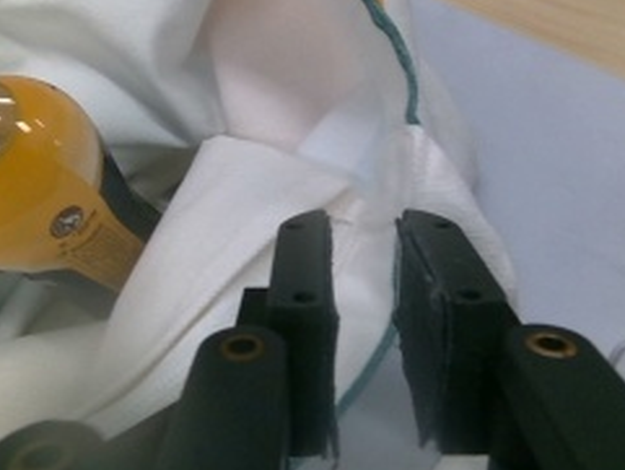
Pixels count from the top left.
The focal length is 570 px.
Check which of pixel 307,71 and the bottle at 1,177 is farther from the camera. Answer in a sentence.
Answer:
Depth comparison of pixel 307,71 and the bottle at 1,177: the farther is pixel 307,71.
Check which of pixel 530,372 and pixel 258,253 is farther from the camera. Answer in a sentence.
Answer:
Depth comparison of pixel 530,372 and pixel 258,253: the farther is pixel 258,253.
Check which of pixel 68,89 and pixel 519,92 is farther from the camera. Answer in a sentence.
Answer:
Depth comparison of pixel 68,89 and pixel 519,92: the farther is pixel 519,92.
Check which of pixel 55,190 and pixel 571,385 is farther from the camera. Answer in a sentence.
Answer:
Depth comparison of pixel 55,190 and pixel 571,385: the farther is pixel 55,190.
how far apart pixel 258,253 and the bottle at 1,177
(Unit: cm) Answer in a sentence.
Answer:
The bottle at 1,177 lies at a distance from pixel 258,253 of about 7.8 cm.
